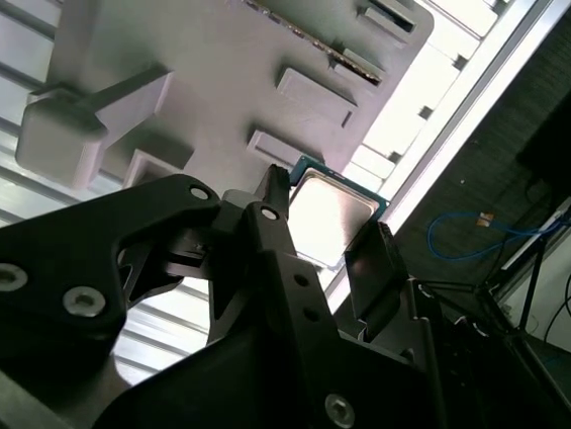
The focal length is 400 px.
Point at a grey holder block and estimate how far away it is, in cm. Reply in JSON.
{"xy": [295, 86], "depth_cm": 27.1}
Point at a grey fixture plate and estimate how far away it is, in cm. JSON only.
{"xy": [228, 55], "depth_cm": 27.0}
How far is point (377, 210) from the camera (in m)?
0.147
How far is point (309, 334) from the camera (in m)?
0.075
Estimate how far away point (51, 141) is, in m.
0.158
